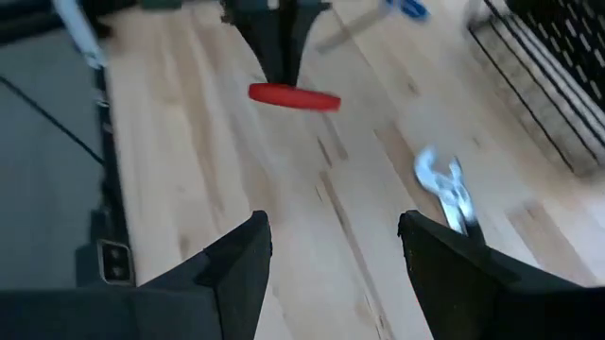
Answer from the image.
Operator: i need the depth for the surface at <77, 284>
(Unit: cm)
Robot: Approx. 27.6cm
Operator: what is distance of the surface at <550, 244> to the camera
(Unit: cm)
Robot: Approx. 32.2cm
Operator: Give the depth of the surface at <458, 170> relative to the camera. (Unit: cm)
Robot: Approx. 35.6cm
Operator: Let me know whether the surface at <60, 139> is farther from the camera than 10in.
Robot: Yes
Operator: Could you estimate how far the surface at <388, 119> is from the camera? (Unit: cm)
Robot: Approx. 39.6cm
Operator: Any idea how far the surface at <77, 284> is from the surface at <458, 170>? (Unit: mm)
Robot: Approx. 409mm
